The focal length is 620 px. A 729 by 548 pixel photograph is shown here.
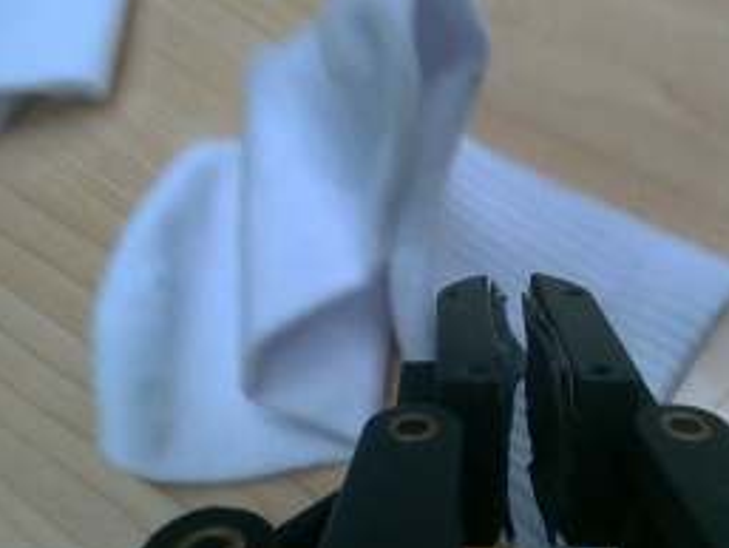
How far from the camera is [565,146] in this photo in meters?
0.143

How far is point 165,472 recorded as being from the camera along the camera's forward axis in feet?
0.463

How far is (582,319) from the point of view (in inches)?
3.31

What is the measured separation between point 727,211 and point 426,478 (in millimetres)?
104

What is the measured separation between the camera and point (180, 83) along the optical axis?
0.610ft

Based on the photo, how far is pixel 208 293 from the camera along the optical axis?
0.156m

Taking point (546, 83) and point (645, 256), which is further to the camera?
point (546, 83)

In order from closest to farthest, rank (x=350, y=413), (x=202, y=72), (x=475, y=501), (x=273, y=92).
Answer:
(x=475, y=501), (x=350, y=413), (x=273, y=92), (x=202, y=72)

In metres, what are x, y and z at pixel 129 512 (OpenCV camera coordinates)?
(-0.050, 0.052, 0.140)

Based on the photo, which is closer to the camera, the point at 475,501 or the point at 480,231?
the point at 475,501

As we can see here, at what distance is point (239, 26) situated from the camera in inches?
7.42

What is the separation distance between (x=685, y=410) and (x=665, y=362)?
5.5 centimetres

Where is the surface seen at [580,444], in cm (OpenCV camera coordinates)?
(2.6, 2.1, 7.1)

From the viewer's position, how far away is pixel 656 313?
12.2 centimetres

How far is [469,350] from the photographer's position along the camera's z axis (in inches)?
3.18

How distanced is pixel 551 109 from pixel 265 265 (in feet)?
0.265

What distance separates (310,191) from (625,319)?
0.229ft
